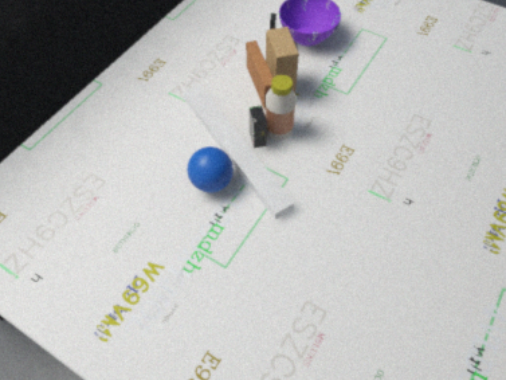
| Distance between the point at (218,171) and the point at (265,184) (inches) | 3.0 |
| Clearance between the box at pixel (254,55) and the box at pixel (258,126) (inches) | 1.7 |
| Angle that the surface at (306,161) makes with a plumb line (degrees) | 90 |
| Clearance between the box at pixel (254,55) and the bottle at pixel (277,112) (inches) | 0.9 |
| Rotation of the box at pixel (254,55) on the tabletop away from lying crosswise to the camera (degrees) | 73 |
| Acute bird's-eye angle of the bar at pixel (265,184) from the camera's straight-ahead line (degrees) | 33 |
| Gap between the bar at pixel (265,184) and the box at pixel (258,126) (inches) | 0.4 |
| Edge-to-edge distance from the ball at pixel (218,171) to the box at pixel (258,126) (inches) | 2.2 |
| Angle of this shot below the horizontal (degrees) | 58 |
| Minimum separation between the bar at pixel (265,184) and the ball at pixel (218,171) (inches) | 0.5 |
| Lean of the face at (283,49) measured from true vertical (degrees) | 88 |
